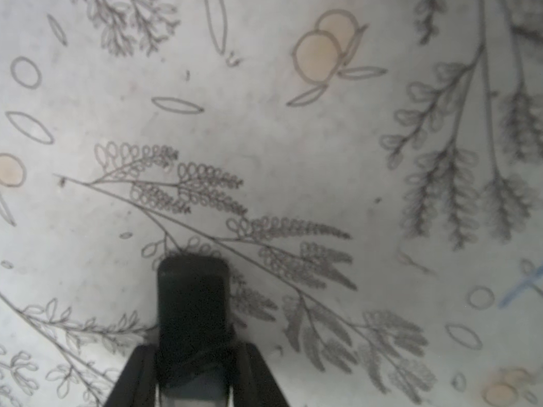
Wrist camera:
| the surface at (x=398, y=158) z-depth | 8.3cm. |
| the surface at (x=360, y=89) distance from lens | 7.5cm. |
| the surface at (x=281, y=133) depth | 7.6cm. |
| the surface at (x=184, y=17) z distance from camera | 6.4cm. |
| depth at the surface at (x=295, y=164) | 8.0cm. |
